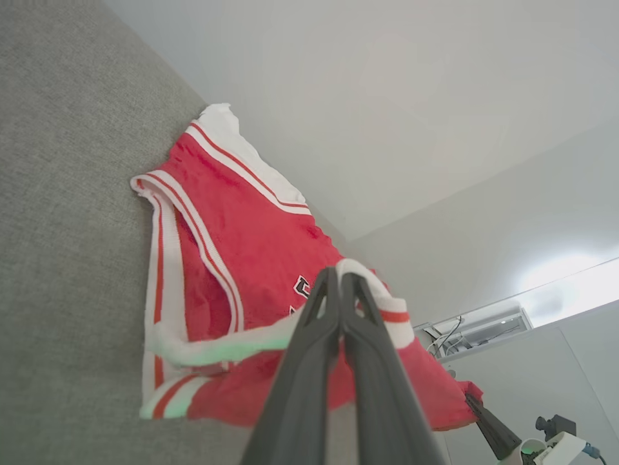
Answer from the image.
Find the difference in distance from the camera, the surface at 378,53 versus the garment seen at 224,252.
Around 236 mm
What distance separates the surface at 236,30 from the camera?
Around 446 mm
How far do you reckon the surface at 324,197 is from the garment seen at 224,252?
Around 516 mm
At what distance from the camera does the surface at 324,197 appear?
Around 740 mm
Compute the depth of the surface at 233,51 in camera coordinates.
Around 469 mm
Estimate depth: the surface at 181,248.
Around 213 mm
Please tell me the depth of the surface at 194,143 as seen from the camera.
Around 269 mm
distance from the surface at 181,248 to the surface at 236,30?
Around 378 mm
